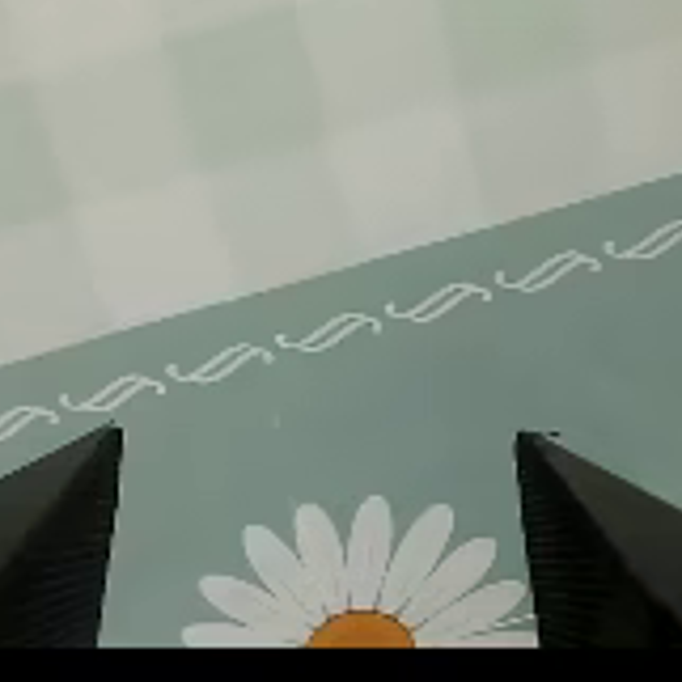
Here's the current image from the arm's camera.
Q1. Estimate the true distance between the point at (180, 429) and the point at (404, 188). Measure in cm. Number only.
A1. 10.2

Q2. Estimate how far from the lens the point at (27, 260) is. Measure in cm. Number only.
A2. 29.9

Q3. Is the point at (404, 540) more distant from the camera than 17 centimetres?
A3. Yes.

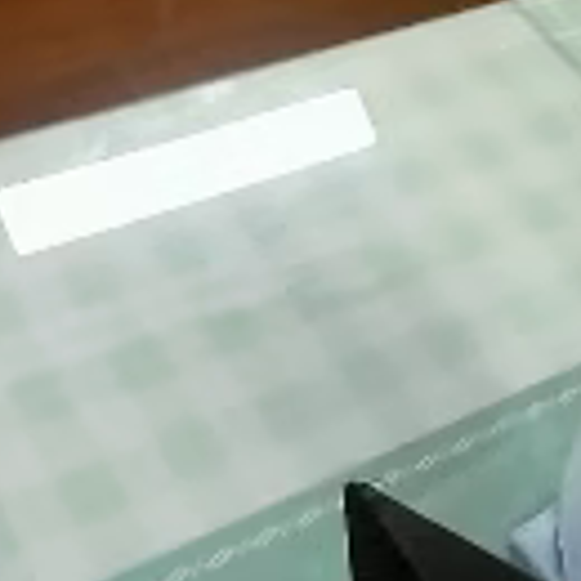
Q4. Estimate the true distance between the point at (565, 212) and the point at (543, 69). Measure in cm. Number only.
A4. 17.8

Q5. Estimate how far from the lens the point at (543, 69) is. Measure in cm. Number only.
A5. 105.9

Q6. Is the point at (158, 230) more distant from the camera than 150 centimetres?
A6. No.

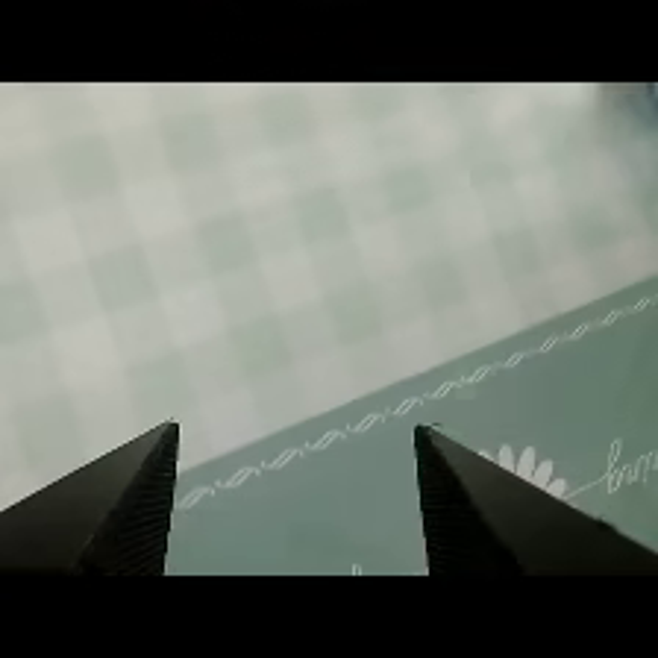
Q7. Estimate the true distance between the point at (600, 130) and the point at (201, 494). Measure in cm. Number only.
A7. 45.4

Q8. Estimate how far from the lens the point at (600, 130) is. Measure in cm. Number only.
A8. 61.1

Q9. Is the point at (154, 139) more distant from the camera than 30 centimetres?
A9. Yes.

